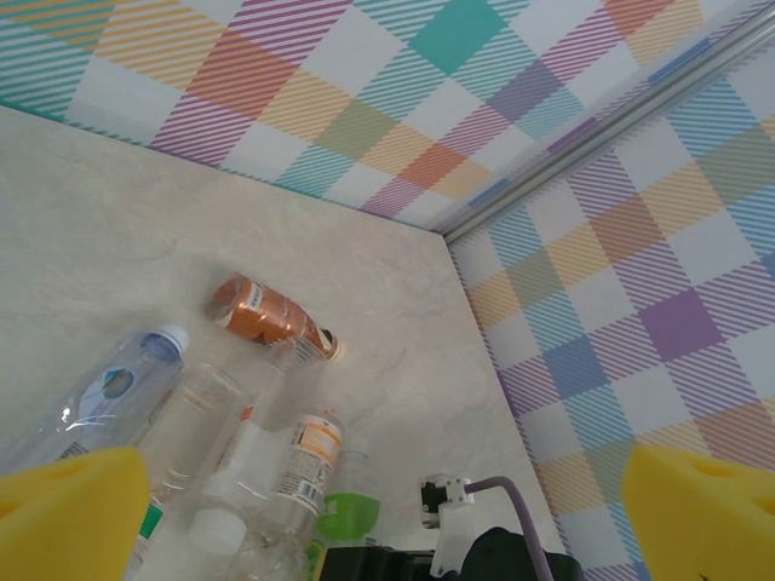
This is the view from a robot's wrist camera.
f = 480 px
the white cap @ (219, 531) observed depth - 34 cm.
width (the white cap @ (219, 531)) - 4 cm.
